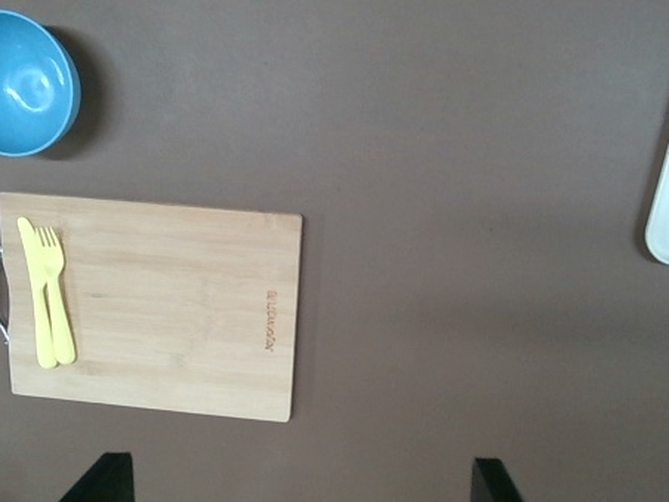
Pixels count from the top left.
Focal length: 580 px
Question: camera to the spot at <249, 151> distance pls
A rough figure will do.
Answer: 61 cm

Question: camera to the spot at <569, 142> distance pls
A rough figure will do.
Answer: 59 cm

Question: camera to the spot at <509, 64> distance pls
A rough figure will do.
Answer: 57 cm

